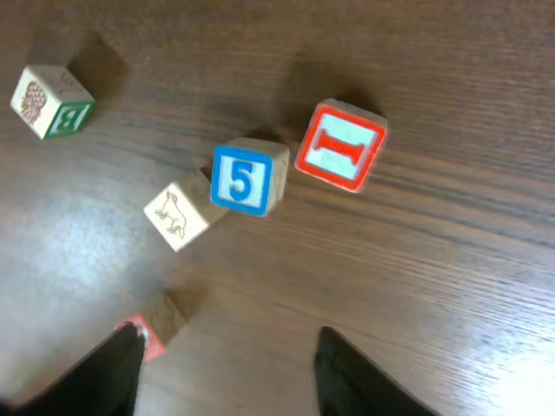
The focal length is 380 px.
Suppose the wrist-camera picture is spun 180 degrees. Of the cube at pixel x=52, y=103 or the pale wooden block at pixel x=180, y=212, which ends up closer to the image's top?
the pale wooden block

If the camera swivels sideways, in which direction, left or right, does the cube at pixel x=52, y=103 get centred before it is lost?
left

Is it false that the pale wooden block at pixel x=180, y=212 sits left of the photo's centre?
no

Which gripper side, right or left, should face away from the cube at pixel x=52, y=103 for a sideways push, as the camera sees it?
right

